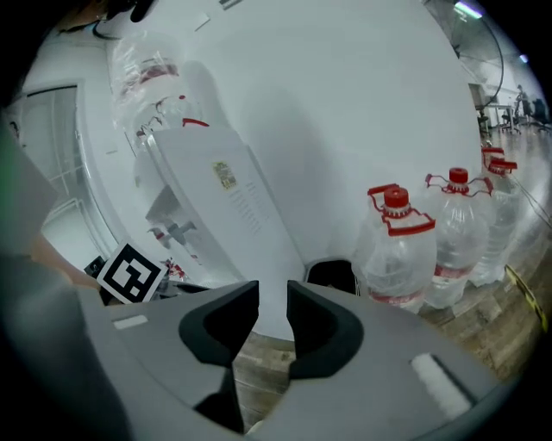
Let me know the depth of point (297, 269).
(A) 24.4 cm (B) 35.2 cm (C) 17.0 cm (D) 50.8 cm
(D)
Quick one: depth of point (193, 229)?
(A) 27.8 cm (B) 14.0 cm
(A)
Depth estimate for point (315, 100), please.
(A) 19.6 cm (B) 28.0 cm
(B)
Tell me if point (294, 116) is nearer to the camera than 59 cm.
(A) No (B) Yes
(B)
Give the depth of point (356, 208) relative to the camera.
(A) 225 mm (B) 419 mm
(B)
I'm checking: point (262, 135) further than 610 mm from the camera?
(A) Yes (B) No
(B)
